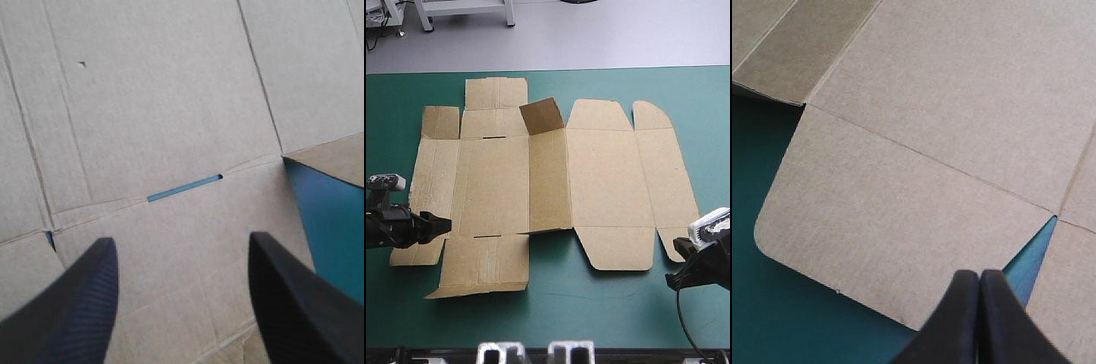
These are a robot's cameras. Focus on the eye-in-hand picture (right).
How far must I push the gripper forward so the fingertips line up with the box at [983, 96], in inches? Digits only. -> 7.7
